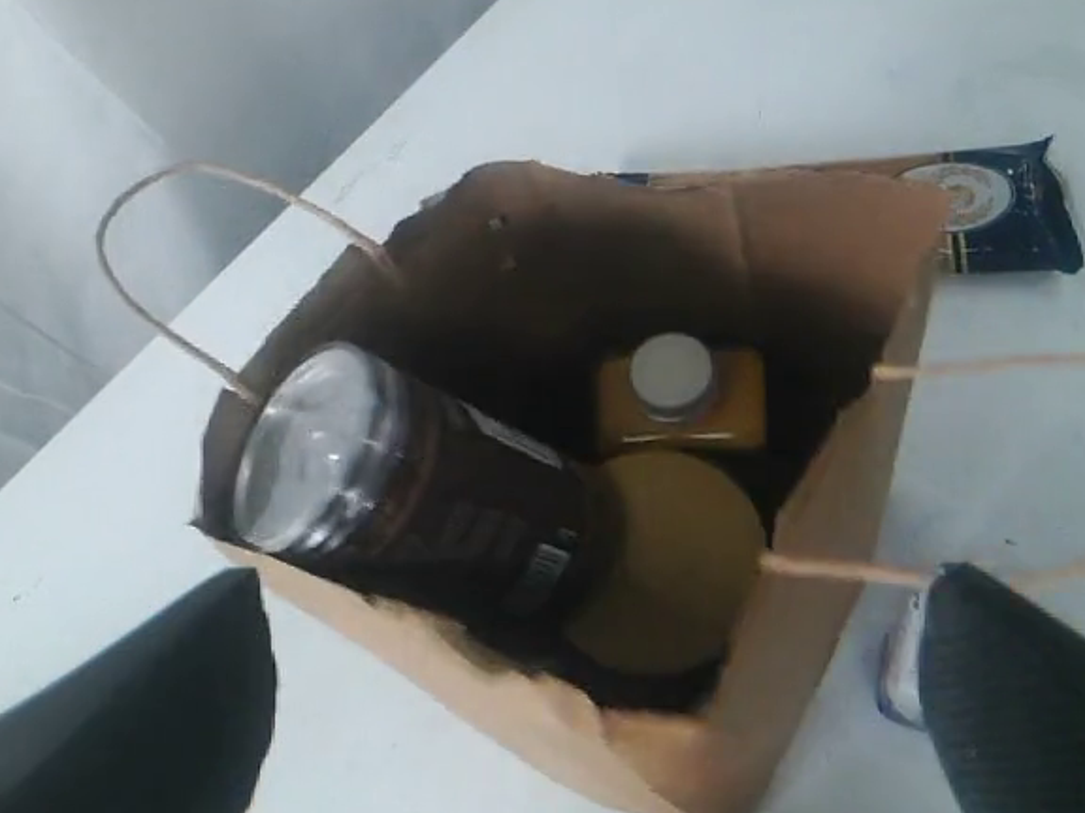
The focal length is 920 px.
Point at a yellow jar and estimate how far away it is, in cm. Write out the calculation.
Position in the image: (677, 392)
Edges: (598, 395), (764, 389)
Span in pixels = sqrt((764 - 598)^2 + (395 - 389)^2) = 166 px
Physical span: about 7.5 cm
Distance from the camera = focal length * physical span / span in pixels = 920 * 7.5 / 166 = 41.6 cm
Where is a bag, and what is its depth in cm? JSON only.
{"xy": [833, 486], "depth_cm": 28.1}
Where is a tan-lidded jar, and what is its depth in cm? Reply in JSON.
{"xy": [663, 586], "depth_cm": 35.6}
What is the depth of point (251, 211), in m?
0.75
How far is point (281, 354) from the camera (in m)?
0.33
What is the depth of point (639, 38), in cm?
72.4
